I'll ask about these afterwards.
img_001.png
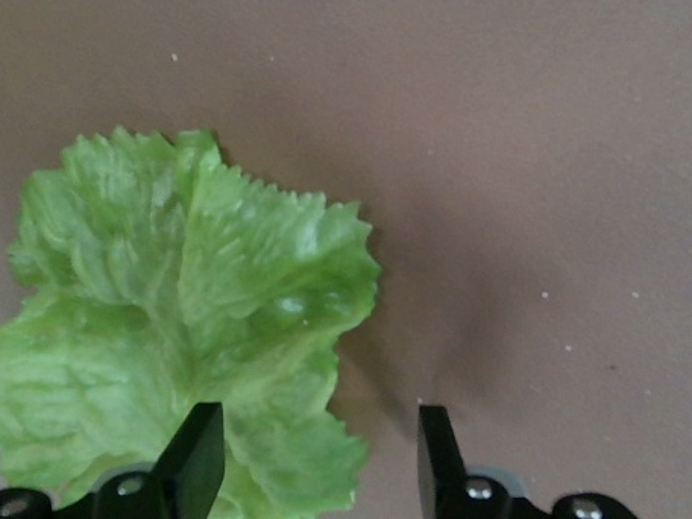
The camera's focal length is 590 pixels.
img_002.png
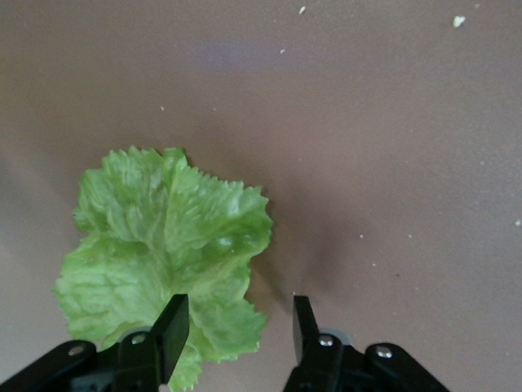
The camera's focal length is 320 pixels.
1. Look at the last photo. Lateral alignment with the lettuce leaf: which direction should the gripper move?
left
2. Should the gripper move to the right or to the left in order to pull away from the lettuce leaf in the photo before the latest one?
right
